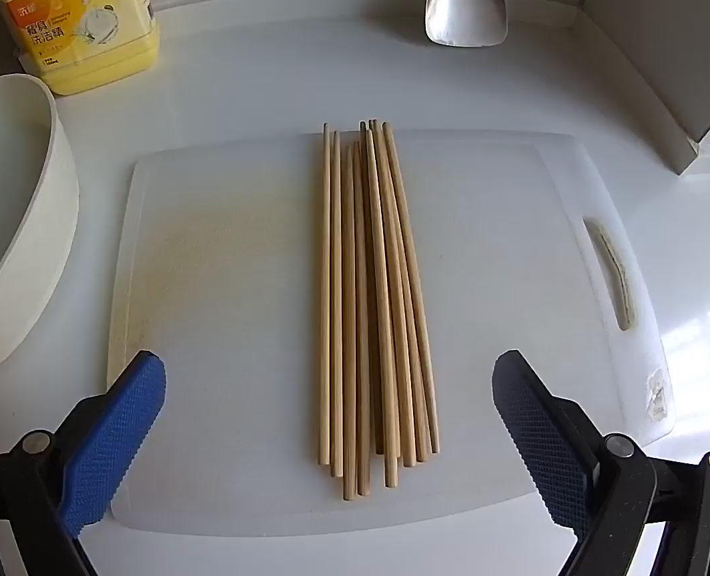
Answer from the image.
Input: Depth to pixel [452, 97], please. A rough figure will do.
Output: about 34 cm
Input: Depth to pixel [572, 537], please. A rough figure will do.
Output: about 20 cm
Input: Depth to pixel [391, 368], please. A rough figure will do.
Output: about 23 cm
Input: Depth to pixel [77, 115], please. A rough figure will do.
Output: about 32 cm
